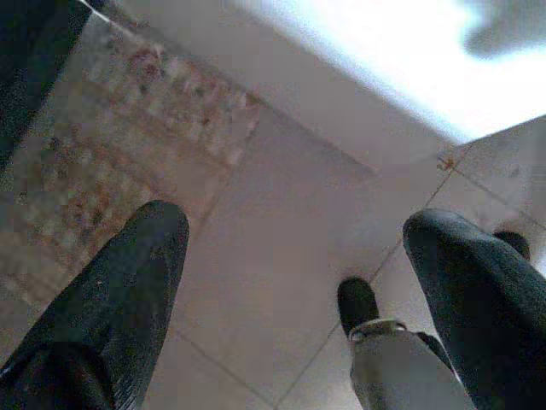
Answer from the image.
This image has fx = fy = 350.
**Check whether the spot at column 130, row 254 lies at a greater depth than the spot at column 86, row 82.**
no

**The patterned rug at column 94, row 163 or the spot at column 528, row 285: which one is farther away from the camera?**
the patterned rug at column 94, row 163

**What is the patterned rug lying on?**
The tiled floor

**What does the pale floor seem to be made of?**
Tiles, perhaps ceramic or stone

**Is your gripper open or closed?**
Open

